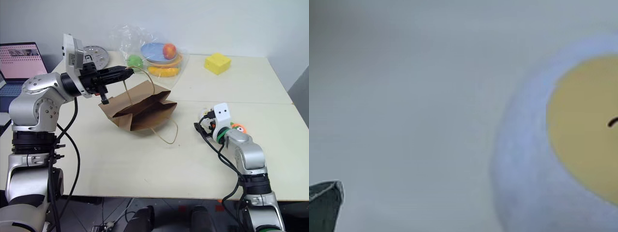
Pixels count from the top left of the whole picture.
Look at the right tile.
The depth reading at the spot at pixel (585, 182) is 9.8 centimetres.
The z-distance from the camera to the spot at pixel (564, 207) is 9.7 centimetres.
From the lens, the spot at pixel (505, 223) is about 11.4 centimetres away.
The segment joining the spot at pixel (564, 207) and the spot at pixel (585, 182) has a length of 0.7 centimetres.
